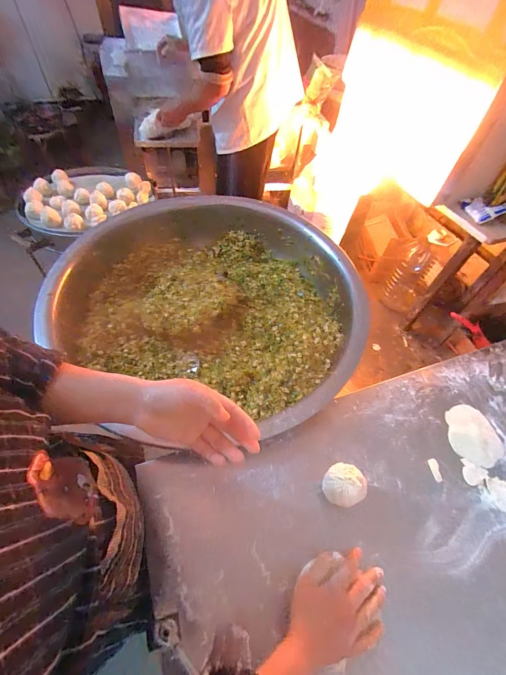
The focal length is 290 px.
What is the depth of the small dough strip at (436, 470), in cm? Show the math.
Edge pixels: (430, 458), (440, 482)
Real size ~ 4.7 cm
Size in the image = sqrt((440 - 430)**2 + (482 - 458)**2) = 26 px
Depth = focal length * real size / size in the image = 290 * 4.7 / 26 = 52.4 cm
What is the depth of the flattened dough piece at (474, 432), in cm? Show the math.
Edge pixels: (450, 408), (494, 466)
Real size ~ 14.3 cm
Size in the image = sqrt((494 - 450)**2 + (466 - 408)**2) = 73 px
Depth = focal length * real size / size in the image = 290 * 14.3 / 73 = 56.8 cm
